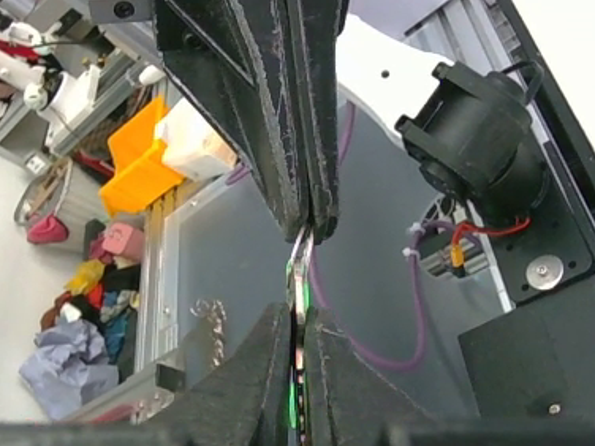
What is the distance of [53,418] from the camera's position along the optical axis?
7.724ft

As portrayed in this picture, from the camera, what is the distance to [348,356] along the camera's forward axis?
0.352 feet

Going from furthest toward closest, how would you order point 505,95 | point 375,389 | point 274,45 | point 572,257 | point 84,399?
point 84,399 > point 572,257 > point 505,95 > point 274,45 > point 375,389

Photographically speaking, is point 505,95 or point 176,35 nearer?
point 176,35

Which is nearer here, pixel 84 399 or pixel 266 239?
pixel 266 239

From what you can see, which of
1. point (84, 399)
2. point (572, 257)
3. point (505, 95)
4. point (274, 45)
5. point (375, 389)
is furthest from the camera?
point (84, 399)

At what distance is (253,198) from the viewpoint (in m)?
0.819

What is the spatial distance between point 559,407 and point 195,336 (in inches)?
17.92

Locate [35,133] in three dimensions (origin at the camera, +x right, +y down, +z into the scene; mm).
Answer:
(-1182, -402, 2840)

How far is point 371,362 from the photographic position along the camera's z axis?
1.889 ft

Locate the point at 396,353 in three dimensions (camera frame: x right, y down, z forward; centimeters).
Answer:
(9.0, 11.9, 56.1)

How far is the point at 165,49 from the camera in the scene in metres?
0.184

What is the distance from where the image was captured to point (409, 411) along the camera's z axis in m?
0.084

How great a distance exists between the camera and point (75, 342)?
233.7cm

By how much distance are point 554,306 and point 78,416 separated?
63.6cm

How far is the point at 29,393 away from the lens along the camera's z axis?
7.730 feet

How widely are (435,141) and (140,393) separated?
0.510 metres

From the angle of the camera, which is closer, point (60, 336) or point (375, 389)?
point (375, 389)

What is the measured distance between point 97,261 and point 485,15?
7.365 feet

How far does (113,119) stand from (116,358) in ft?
4.386

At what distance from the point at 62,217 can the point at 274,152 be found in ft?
8.969

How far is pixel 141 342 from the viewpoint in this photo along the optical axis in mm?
859

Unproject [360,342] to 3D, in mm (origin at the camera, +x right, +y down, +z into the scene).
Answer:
(60, 115, 595)
